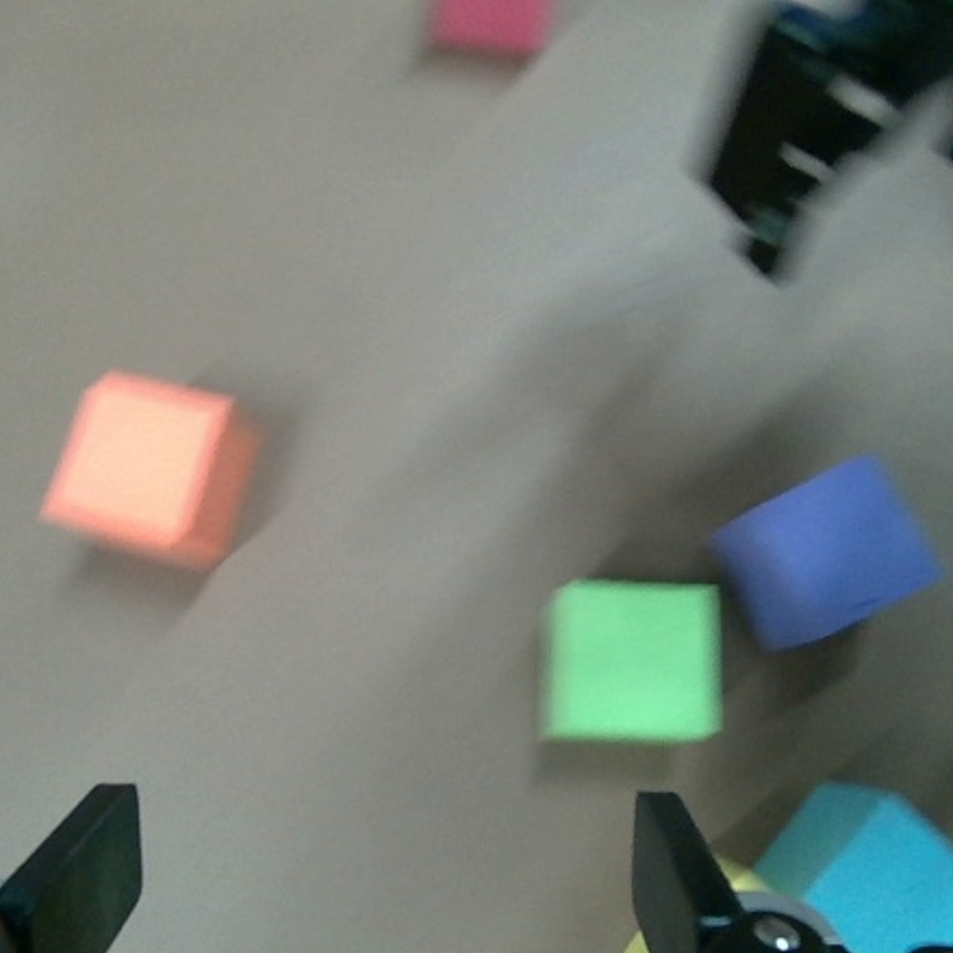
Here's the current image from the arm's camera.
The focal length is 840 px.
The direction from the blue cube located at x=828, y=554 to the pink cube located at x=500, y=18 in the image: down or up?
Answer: up
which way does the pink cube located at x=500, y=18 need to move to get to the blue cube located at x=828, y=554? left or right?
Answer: right
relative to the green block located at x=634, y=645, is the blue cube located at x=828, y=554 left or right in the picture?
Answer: right
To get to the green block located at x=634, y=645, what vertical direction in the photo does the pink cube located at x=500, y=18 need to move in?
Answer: down
